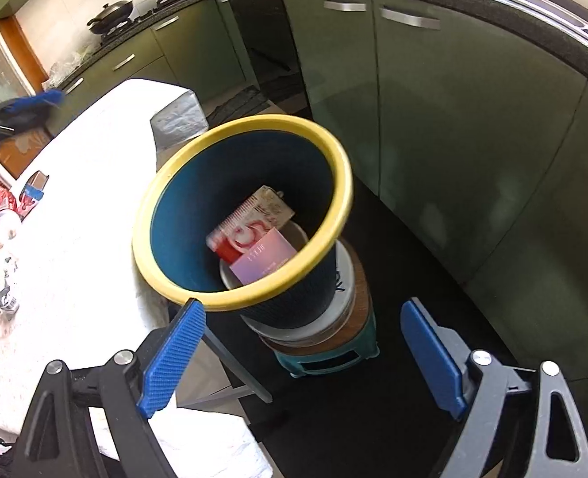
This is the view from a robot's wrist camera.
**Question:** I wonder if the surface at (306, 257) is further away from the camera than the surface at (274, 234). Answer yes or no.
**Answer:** No

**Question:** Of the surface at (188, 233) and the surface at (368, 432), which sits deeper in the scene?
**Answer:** The surface at (368, 432)

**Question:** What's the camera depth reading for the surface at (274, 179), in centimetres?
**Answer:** 34.9 cm

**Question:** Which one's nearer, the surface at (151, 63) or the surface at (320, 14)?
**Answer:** The surface at (320, 14)

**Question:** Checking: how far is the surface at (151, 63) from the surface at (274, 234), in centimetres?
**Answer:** 150.8 cm

